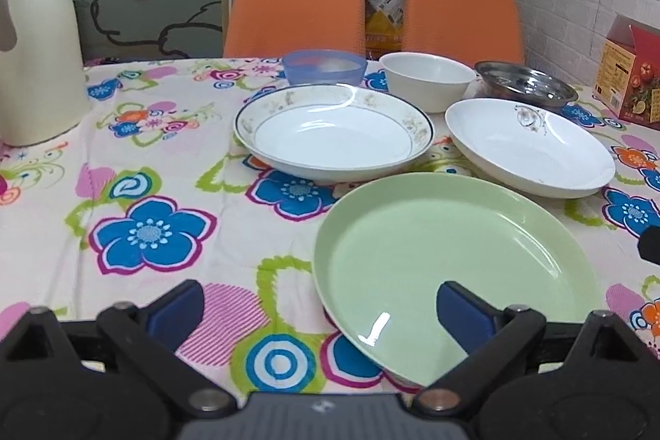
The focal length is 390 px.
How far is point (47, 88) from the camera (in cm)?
33.6
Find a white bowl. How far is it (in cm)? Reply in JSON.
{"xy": [423, 90], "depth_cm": 40.4}
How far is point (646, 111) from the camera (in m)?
0.47
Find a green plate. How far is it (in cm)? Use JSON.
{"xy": [400, 235], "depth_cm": 26.1}
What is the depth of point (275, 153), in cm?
33.6
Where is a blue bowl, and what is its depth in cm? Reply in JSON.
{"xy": [327, 73], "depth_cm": 40.9}
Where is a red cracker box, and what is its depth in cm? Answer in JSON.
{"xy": [655, 78], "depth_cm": 44.0}
